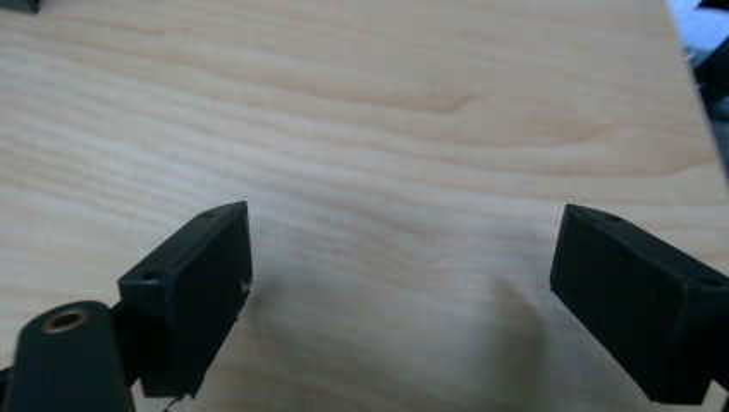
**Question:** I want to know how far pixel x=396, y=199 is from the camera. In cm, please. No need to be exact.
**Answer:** 12 centimeters

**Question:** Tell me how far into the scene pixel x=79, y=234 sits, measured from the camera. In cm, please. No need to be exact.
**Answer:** 11 centimeters

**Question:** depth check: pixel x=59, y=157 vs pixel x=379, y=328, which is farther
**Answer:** Pixel x=59, y=157

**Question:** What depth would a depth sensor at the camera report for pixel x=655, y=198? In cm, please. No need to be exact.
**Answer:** 13 centimeters

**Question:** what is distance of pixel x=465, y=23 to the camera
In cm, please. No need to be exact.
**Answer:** 17 centimeters

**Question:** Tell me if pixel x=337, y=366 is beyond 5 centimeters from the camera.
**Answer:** Yes

